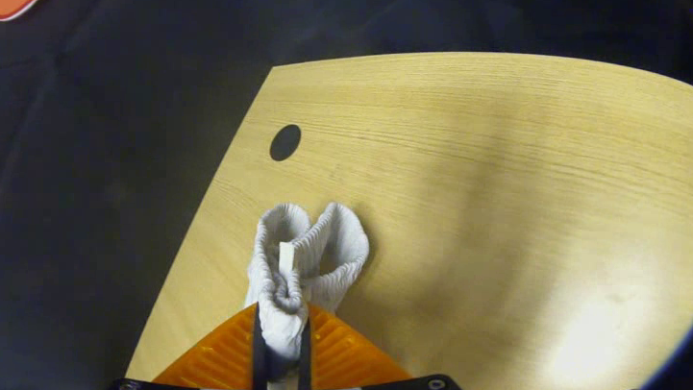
Input: Depth estimate for point (168, 319), please. Report lengths in inches. No need to be exact.
Output: 13 inches
Input: What's the spatial distance between point (28, 274) and point (126, 328) in inches? No need to be exact.
Output: 9 inches
Input: Which one is deeper in the image, point (222, 289) or point (413, 104)?
Output: Point (222, 289)
Input: Verify: point (126, 328) has smaller depth from the camera than point (28, 274).
Output: No
Input: How far is point (155, 260) from where the picture was taken in inches? No need to be exact.
Output: 16 inches
Input: Tell me the distance between the camera and point (179, 115). Report lengths in inches. No need to be exact.
Output: 14 inches
Input: Estimate the true distance between point (155, 260) and point (413, 104). Report lengths in inches. No need to be exact.
Output: 17 inches
